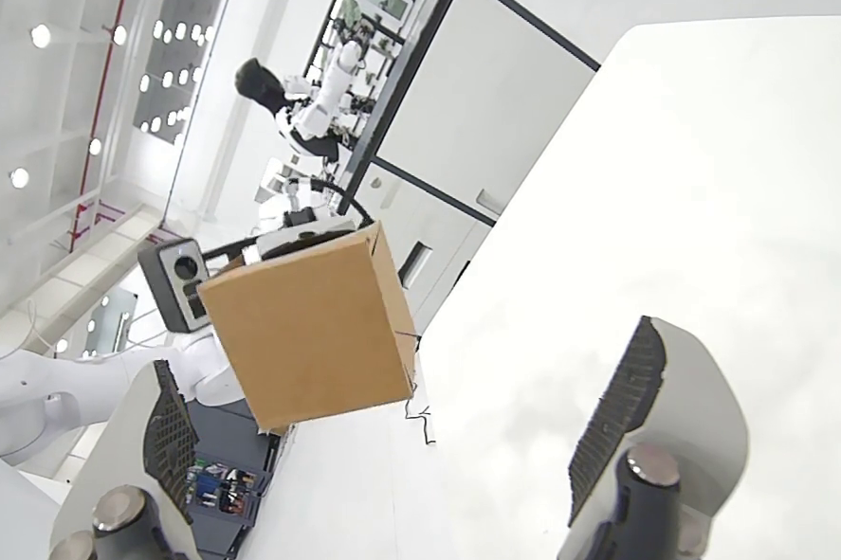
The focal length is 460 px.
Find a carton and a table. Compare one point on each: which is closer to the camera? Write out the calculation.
Carton: at (306, 336), depth ≈ 20.6 cm
Table: at (776, 185), depth ≈ 31.9 cm
Comparison: 20.6 < 31.9
Closer: carton
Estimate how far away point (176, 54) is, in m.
5.41
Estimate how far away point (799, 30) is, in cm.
33.7
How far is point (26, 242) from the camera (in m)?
5.55
